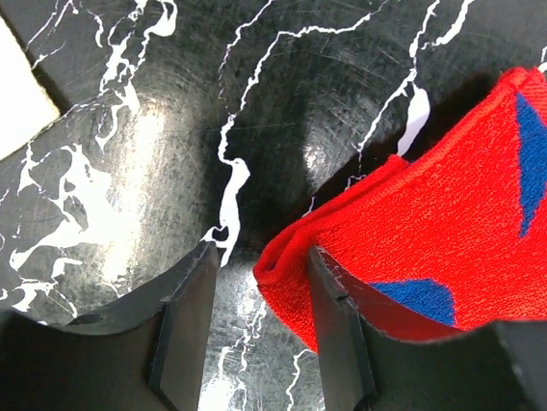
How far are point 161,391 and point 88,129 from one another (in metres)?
0.100

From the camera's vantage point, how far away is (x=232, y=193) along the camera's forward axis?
147mm

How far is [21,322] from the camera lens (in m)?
0.037

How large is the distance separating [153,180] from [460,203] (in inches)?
4.62

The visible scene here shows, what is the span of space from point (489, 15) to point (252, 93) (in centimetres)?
9.0

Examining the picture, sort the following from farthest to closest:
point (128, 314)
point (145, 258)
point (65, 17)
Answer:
1. point (145, 258)
2. point (65, 17)
3. point (128, 314)

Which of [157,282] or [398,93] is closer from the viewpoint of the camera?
[157,282]

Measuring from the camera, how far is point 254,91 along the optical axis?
5.36 inches

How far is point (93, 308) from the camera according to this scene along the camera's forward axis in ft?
0.516

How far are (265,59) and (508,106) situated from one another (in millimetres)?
88

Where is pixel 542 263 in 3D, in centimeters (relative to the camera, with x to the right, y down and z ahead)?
(10.9, 2.4, 15.3)

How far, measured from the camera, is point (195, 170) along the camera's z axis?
0.143m

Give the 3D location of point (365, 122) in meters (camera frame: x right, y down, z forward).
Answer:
(0.035, -0.032, 0.143)

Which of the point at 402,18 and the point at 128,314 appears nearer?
the point at 128,314

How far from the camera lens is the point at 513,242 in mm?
149

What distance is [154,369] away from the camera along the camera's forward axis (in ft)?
0.232

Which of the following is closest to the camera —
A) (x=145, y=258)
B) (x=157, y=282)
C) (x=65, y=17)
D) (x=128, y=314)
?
(x=128, y=314)

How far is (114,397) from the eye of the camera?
57mm

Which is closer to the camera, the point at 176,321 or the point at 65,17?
the point at 176,321

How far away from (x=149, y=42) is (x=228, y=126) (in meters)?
0.039

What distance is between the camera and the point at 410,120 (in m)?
0.144

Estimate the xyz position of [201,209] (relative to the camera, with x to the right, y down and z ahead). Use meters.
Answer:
(-0.028, 0.002, 0.148)

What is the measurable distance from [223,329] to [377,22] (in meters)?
0.137
